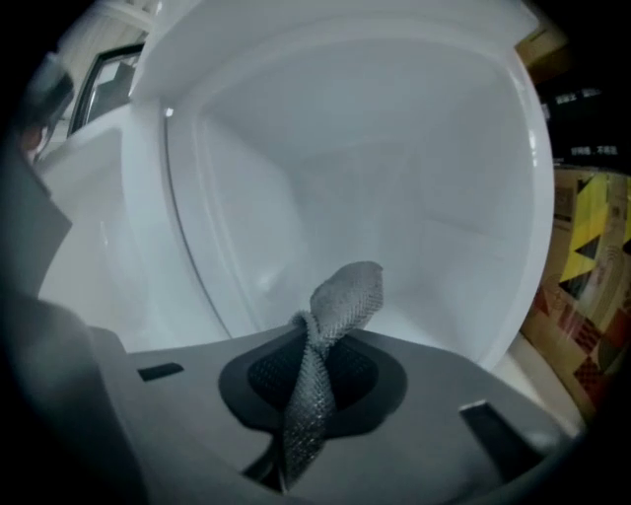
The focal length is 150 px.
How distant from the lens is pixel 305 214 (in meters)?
0.24

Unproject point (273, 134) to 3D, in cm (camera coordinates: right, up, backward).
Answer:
(-6.7, 17.8, -19.1)

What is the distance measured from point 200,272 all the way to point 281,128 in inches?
11.17

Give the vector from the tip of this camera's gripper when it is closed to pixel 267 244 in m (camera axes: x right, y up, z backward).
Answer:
(-0.075, 0.063, -0.135)

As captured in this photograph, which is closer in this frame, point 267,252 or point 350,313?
point 350,313

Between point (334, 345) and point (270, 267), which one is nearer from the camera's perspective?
point (334, 345)

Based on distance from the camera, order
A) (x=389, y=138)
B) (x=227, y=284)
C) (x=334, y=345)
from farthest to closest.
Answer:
(x=227, y=284) → (x=389, y=138) → (x=334, y=345)

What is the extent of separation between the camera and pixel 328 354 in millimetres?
81

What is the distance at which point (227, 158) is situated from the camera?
0.20 m

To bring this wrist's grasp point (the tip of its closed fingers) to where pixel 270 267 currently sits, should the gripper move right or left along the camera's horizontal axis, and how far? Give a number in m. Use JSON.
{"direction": "left", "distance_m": 0.073}

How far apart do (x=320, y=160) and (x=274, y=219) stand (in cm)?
11.8

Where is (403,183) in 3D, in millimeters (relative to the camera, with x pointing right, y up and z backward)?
(135, 103, -201)

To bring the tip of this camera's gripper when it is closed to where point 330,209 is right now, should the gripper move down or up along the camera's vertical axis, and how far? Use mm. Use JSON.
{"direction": "up", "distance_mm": 118}

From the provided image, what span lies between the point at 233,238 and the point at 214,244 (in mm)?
40

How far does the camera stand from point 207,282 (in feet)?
0.79

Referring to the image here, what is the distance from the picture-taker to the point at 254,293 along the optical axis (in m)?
0.26

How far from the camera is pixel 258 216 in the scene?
9.04 inches

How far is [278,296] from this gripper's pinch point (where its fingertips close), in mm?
168

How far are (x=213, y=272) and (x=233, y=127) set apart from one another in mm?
254

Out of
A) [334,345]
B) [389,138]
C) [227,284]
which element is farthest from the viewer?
[227,284]

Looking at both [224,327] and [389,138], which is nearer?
[389,138]

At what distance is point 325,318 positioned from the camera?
0.09 m

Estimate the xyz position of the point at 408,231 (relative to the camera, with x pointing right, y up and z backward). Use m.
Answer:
(0.150, 0.031, -0.220)

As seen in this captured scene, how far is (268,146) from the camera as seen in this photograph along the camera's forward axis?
0.20m

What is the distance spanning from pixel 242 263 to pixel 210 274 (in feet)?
0.23

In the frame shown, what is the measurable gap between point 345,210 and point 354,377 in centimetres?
21.1

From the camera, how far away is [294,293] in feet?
0.85
